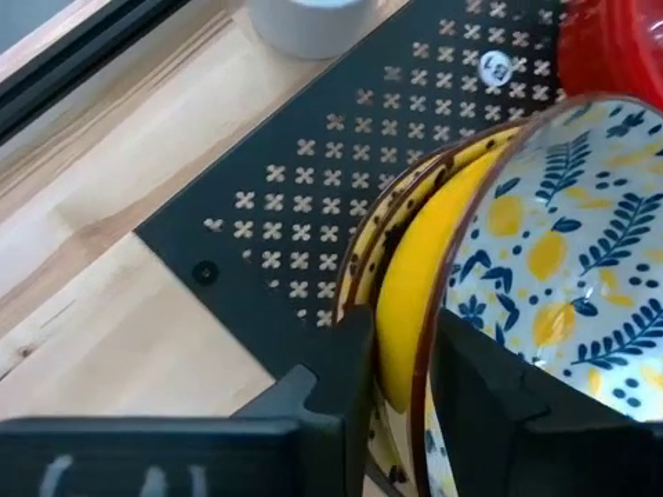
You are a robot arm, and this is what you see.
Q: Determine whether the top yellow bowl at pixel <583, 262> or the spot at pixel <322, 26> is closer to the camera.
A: The top yellow bowl at pixel <583, 262>
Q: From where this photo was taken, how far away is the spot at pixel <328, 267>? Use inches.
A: Approx. 7.4 inches
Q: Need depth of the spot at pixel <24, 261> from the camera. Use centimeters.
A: Approx. 31.4 centimeters
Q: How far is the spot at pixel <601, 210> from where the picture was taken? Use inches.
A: Approx. 5.5 inches
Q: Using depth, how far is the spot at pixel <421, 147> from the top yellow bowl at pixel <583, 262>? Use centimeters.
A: Approx. 8.1 centimeters
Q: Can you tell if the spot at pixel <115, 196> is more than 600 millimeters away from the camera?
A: No
